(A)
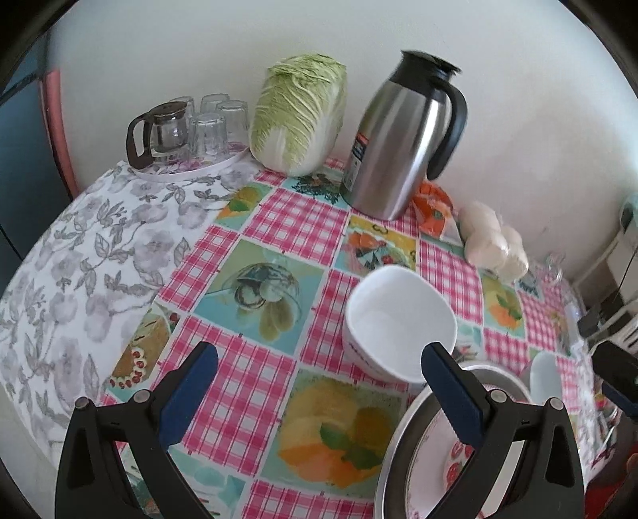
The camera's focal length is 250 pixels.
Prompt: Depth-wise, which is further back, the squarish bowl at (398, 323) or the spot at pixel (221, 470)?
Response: squarish bowl at (398, 323)

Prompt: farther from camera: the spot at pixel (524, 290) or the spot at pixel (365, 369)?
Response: spot at pixel (524, 290)

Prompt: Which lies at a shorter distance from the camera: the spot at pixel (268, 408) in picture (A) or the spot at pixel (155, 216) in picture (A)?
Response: spot at pixel (268, 408) in picture (A)

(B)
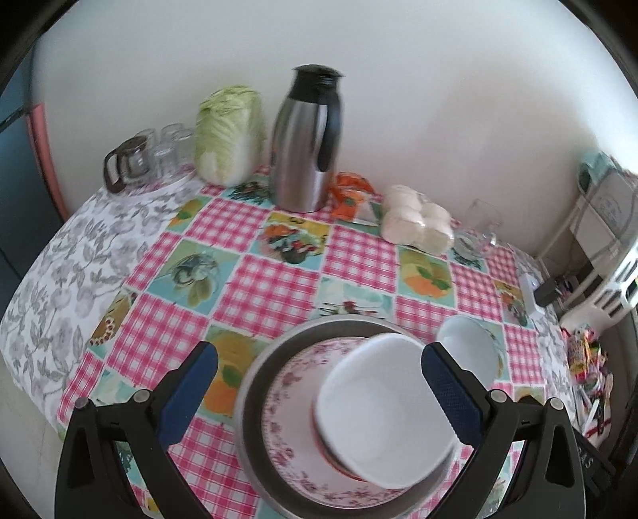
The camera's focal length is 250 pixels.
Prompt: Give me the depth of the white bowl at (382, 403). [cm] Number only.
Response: 21

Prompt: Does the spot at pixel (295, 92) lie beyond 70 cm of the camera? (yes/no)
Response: no

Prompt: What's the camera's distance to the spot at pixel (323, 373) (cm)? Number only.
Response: 25

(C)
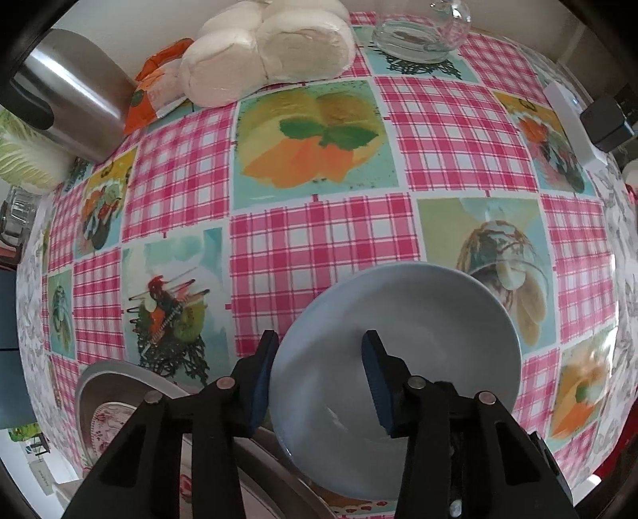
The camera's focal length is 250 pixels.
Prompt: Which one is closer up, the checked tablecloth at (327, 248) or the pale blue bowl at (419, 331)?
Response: pale blue bowl

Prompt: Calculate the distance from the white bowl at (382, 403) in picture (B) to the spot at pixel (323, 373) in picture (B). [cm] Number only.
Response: 7

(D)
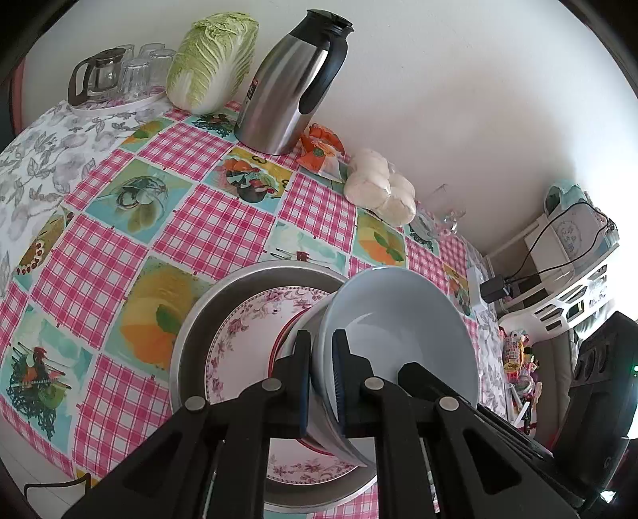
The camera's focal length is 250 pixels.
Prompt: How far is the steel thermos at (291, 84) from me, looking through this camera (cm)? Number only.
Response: 29

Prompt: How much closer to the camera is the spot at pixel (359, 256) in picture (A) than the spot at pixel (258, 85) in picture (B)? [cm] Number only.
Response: 10

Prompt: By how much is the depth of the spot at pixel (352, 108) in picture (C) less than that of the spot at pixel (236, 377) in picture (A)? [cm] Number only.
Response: 5

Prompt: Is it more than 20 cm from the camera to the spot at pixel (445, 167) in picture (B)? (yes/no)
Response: yes

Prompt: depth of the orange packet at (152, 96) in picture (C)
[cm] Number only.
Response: 15

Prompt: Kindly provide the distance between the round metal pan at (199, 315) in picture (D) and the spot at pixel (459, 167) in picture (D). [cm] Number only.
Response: 67

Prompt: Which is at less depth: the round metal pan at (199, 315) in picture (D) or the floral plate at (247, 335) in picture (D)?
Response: round metal pan

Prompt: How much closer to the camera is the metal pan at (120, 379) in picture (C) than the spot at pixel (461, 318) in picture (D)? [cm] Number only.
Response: 4

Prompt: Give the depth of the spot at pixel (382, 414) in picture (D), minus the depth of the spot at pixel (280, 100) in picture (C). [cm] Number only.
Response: -10

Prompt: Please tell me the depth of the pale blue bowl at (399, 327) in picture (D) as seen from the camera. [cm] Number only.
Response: 15

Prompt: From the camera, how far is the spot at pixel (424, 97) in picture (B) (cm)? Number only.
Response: 39

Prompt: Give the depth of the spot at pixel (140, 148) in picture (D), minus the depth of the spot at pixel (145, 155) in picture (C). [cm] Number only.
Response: 8

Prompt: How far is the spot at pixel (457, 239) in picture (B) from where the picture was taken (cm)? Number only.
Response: 47

